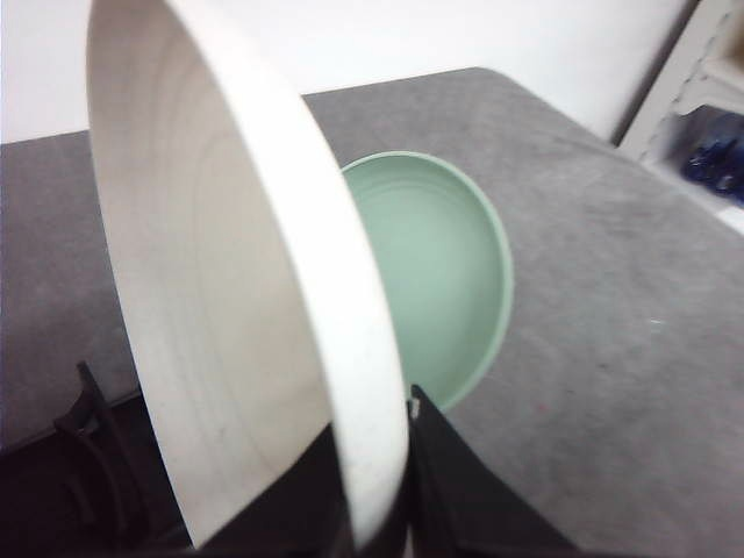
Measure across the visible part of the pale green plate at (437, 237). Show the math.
Real span ≈ 17.0 cm
Opposite edges: (409, 152), (478, 380)
Span in the image = √((478 − 409)² + (380 − 152)²) = 238 px
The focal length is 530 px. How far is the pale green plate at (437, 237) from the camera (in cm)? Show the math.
Depth = focal length × real span / span in the image = 530 × 17.0 / 238 = 37.9 cm
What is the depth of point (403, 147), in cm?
72.1
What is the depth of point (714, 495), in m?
0.435
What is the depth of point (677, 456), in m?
0.456
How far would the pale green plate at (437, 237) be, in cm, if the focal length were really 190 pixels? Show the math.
Depth = focal length × real span / span in the image = 190 × 17.0 / 238 = 13.6 cm
